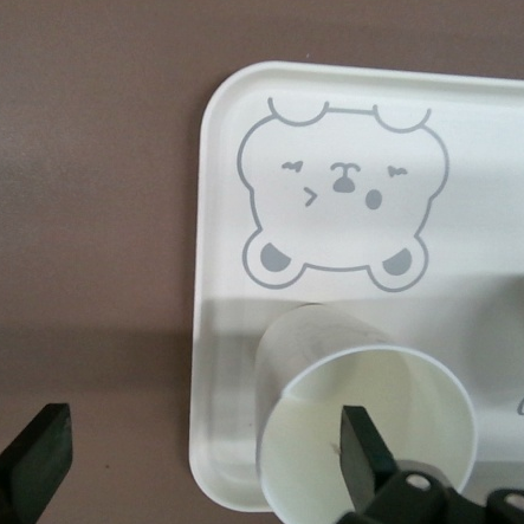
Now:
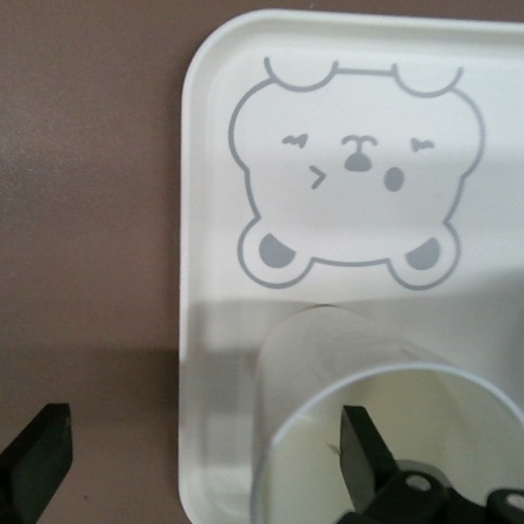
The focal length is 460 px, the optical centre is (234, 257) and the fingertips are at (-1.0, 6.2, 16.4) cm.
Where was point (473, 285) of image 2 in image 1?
[439, 288]
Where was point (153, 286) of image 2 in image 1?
[171, 285]
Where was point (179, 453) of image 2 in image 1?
[190, 428]
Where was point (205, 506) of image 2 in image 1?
[212, 475]
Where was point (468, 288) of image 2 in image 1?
[435, 290]
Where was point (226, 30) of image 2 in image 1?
[239, 76]
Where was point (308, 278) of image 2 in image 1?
[301, 280]
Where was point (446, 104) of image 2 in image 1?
[417, 139]
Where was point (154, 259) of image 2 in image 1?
[172, 262]
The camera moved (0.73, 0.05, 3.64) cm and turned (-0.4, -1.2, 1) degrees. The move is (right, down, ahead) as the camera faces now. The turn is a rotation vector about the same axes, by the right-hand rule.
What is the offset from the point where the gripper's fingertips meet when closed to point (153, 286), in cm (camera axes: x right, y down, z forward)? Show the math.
In image 1: (171, 285)
Lens distortion: small
Without the rotation = (171, 285) rotated by (0.4, 1.2, -1) degrees = (181, 283)
Disparity in x = 181 − 153 = 28 px
Pixels from centre = 181 − 234 = -53 px
Depth = (focal length × move right − pixels from centre × move ahead) ÷ disparity = (460 × 0.73 − (-53) × 3.64) ÷ 28 = (335.8 − (-192.92)) ÷ 28 = 528.72 ÷ 28 = 18.9 cm
Right of the camera = (x − centre x) × depth ÷ focal length = (153 − 234) × 18.9 ÷ 460 = -3.3 cm
Down from the camera = (y − centre y) × depth ÷ focal length = (286 − 257) × 18.9 ÷ 460 = 1.2 cm
Offset = (right, down, depth) − fingertips = (-3.3, 1.2, 18.9) − (-1.0, 6.2, 16.4) = (-2.3, -5.0, 2.5) cm
If I closed now, would that point be between the fingertips? no
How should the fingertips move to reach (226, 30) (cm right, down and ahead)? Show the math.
In image 1: (239, 76)
Lens distortion: small
Without the rotation = (239, 76) rotated by (0.4, 1.2, -1) degrees = (245, 72)
Disparity in y = 72 − 30 = 42 px
Pixels from centre = 72 − 257 = -185 px
Depth = (focal length × move down − pixels from centre × move ahead) ÷ disparity = (460 × 0.05 − (-185) × 3.64) ÷ 42 = (23 − (-673.4)) ÷ 42 = 696.4 ÷ 42 = 16.6 cm
Right of the camera = (x − centre x) × depth ÷ focal length = (226 − 234) × 16.6 ÷ 460 = -0.3 cm
Down from the camera = (y − centre y) × depth ÷ focal length = (30 − 257) × 16.6 ÷ 460 = -8.2 cm
Offset = (right, down, depth) − fingertips = (-0.3, -8.2, 16.6) − (-1.0, 6.2, 16.4) = (0.7, -14.4, 0.2) cm
If I closed now, would that point be between the fingertips? no
